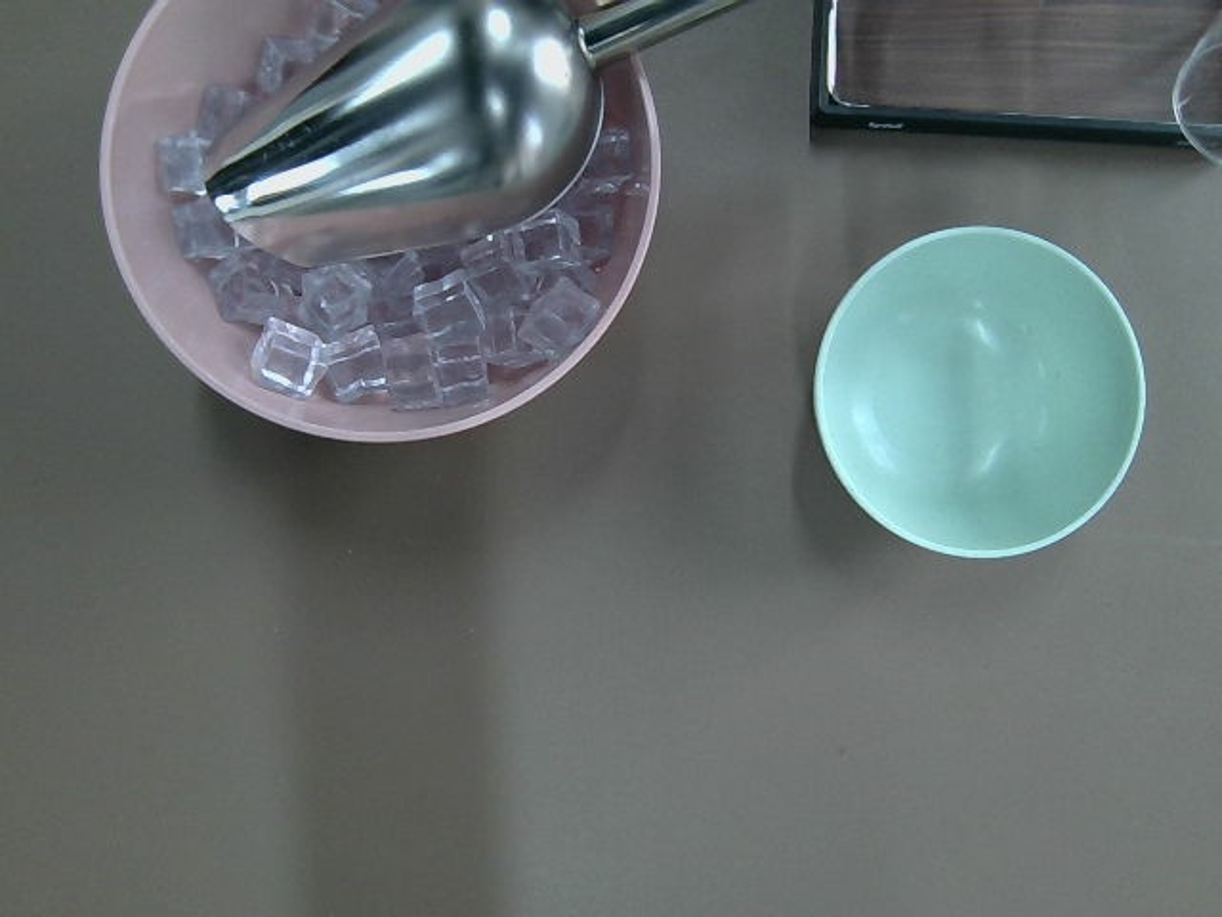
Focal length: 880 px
the mint bowl at x=980, y=394 width:
0.13m
the mint bowl at x=980, y=394 depth from viewpoint:
0.40m
